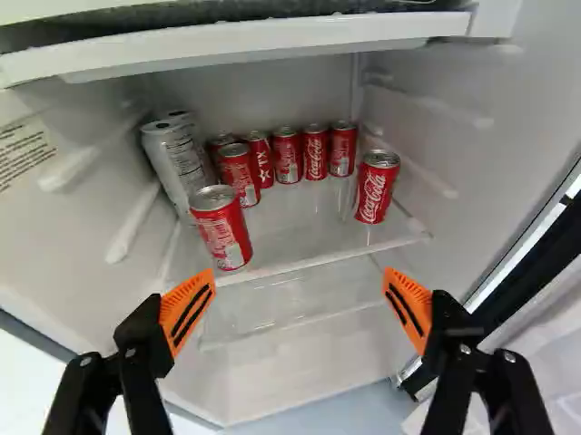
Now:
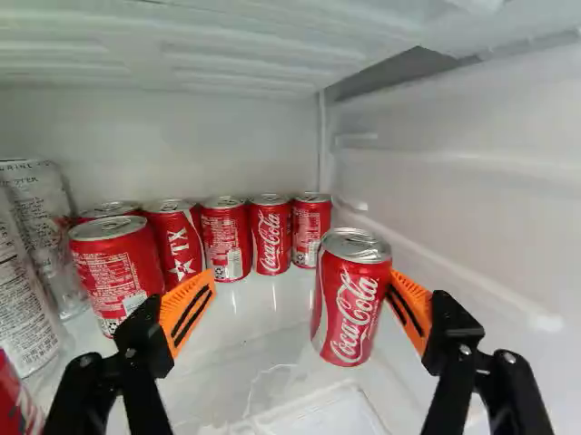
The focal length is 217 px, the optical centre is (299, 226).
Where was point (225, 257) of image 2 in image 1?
[287, 168]
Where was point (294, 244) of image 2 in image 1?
[330, 160]
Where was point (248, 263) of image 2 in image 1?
[301, 172]
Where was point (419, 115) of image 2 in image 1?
[415, 69]
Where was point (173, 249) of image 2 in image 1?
[259, 163]
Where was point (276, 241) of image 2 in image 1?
[318, 158]
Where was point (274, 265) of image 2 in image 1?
[317, 174]
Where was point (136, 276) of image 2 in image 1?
[249, 176]
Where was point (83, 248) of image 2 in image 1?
[228, 161]
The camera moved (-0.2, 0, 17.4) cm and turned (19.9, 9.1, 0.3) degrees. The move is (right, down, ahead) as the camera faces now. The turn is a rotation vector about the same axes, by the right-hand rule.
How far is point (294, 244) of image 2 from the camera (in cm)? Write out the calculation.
Same point in image 1: (330, 160)
Lens distortion: small
Without the rotation = (330, 160) rotated by (-19.9, -9.1, -0.3) degrees = (294, 238)
Shift in y = 238 − 244 = -6 px, too small to triangulate
Depth ≈ 30.8 cm
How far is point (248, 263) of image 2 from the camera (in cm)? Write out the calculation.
Same point in image 1: (301, 172)
Lens distortion: small
Without the rotation = (301, 172) rotated by (-19.9, -9.1, -0.3) degrees = (266, 249)
Shift in x = 266 − 248 = 18 px
Pixels from centre = 266 − 299 = -33 px
Depth = (focal length × move right − pixels from centre × move ahead) / shift = (217 × (-0.2) − (-33) × 17.4) / 18 = (-43.4 − (-574.2)) / 18 = 530.8 / 18 = 29.5 cm
